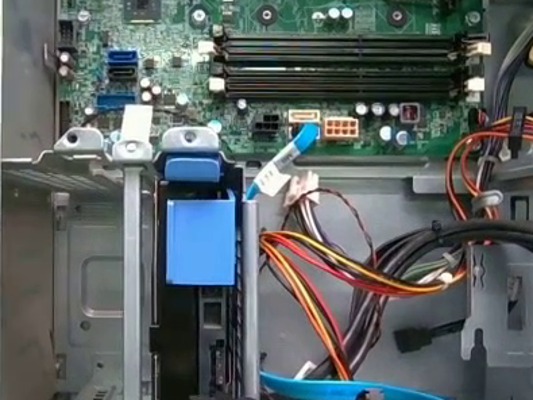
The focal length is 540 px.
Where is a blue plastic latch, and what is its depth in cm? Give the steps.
Pixel: (201, 226)
Endpoints: (201, 200), (201, 284)
Size in the image = 284 − 200 = 84 px
Real size ≈ 2.6 cm
Distance = focal length × real size / size in the image = 540 × 2.6 / 84 = 16.7 cm
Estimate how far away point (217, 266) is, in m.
0.17
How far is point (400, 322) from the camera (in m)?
0.32
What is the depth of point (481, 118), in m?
0.29
